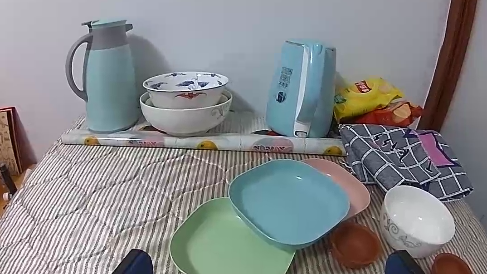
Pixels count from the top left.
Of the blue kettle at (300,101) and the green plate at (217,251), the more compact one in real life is the green plate.
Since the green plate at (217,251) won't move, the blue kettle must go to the left in the image to meet it.
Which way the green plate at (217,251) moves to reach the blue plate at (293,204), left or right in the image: right.
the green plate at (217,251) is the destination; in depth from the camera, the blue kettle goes closer
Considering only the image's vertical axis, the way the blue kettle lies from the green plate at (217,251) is up.
